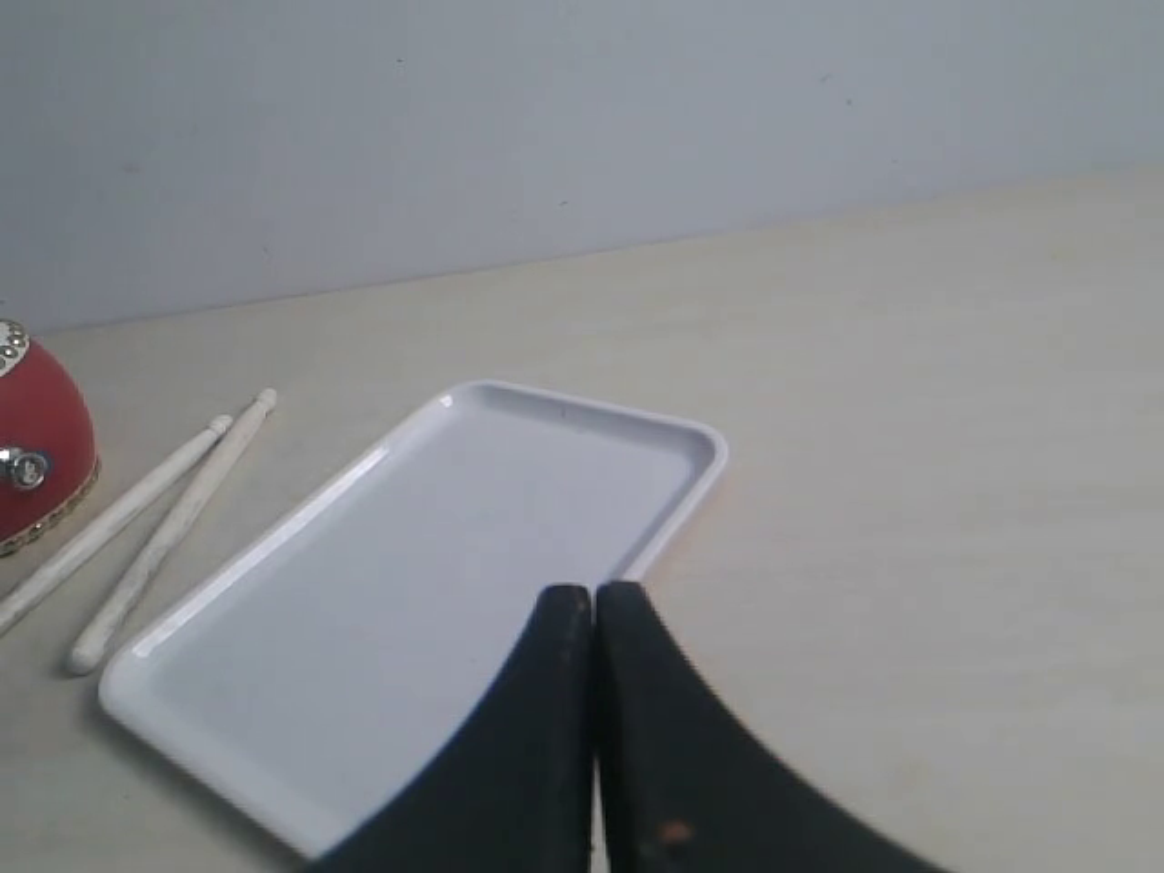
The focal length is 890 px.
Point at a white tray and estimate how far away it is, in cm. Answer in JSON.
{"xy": [324, 662], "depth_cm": 38.1}
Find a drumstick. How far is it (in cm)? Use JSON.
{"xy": [91, 646], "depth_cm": 41.2}
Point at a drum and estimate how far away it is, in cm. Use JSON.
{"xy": [46, 426], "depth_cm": 49.9}
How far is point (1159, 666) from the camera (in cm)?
30.3
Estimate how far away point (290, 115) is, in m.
0.651
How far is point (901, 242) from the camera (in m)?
0.601
